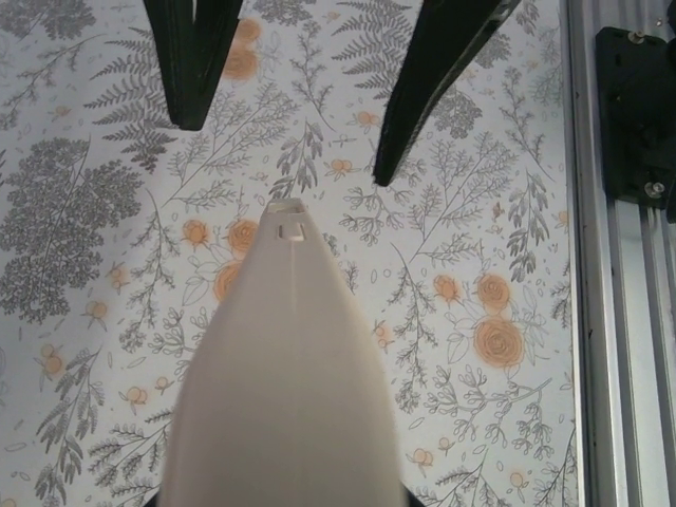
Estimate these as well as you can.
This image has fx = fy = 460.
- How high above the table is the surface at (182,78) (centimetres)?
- 20.0 cm
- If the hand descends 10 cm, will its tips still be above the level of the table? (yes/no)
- yes
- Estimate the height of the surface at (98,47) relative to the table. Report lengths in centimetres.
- 0.0 cm
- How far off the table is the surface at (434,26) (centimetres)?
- 24.7 cm
